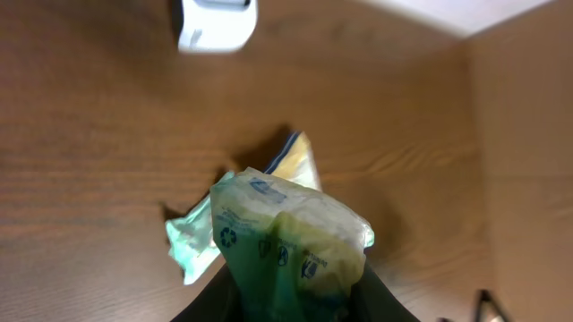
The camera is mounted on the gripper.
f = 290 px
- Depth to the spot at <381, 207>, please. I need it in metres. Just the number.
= 0.540
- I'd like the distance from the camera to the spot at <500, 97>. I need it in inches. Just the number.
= 29.6
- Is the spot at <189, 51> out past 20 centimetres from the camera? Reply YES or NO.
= YES
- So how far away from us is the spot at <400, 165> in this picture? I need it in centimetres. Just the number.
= 57.9
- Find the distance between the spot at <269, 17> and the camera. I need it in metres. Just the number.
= 0.418
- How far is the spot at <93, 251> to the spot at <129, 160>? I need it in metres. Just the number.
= 0.096
